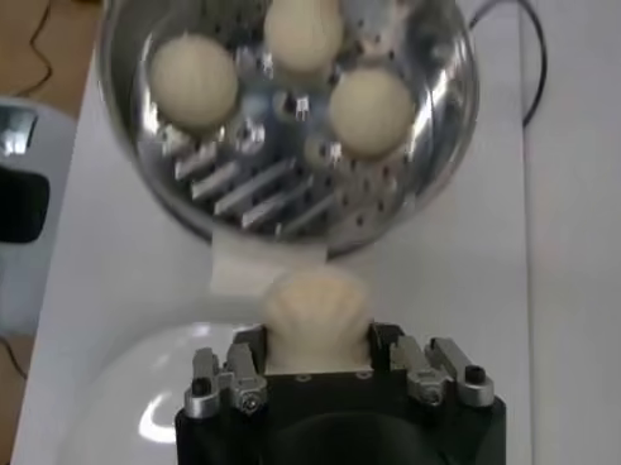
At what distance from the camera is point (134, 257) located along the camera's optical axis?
0.482 m

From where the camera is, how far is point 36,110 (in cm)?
101.0

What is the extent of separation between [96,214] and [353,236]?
1.099ft

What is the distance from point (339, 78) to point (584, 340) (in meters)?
0.469

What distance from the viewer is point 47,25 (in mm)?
1298

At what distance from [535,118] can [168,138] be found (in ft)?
1.696

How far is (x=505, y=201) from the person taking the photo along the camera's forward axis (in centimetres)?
58.5

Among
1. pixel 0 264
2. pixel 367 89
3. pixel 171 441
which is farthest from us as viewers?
pixel 0 264

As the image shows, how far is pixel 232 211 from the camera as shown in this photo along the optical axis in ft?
1.187

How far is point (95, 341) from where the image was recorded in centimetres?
45.4

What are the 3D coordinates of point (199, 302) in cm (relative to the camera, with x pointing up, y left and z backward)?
(-8.3, 13.1, -48.5)

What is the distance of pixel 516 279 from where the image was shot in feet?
1.846

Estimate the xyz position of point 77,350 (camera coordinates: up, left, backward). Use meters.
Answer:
(-0.131, 0.259, -0.449)

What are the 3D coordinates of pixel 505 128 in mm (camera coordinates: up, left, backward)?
(149, -278, -605)

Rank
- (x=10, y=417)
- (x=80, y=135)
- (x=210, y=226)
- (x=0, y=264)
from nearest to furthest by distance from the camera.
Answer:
(x=210, y=226)
(x=80, y=135)
(x=0, y=264)
(x=10, y=417)

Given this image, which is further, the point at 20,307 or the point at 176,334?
the point at 20,307

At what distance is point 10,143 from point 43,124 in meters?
0.089

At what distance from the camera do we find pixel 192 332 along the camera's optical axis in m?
0.454

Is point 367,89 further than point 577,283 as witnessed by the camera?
No

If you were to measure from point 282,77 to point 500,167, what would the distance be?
358 mm

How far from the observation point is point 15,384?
1.049m

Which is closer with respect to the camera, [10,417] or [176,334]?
[176,334]

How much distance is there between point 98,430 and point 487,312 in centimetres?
48.2
